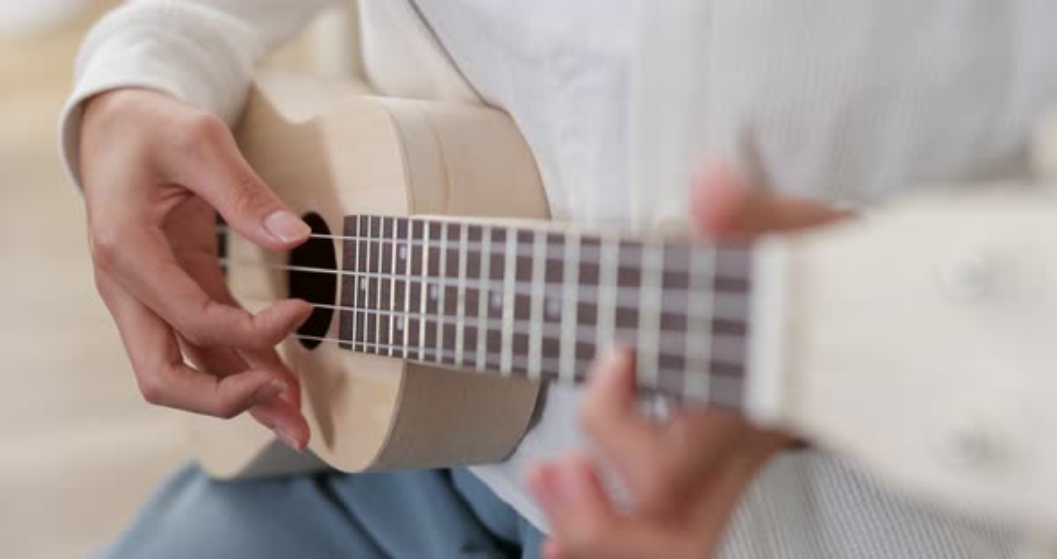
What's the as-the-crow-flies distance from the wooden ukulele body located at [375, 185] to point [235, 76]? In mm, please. roughly 140 mm
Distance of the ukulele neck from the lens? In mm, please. roughly 503 mm
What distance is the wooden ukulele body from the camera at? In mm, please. roughly 627 mm
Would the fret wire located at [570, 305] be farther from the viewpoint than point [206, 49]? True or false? false
